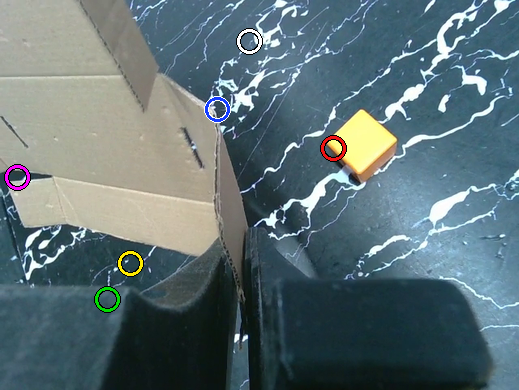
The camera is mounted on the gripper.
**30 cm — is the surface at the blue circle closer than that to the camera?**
Yes.

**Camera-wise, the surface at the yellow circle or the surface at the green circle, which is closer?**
The surface at the green circle.

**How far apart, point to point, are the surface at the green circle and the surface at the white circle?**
25.9 cm.

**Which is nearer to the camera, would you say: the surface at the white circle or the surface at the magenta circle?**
The surface at the white circle.

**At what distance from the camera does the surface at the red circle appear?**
18.9 cm.

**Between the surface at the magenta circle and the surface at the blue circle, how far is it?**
24.0 cm.

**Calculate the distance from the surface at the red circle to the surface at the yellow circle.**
19.1 cm.

